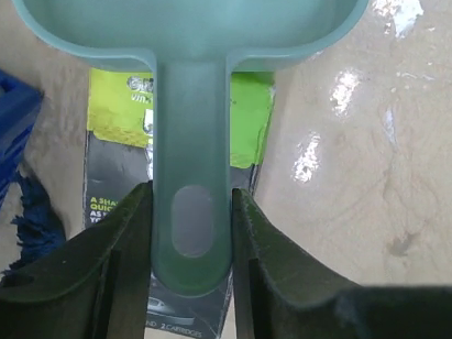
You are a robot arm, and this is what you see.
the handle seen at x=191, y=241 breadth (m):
0.024
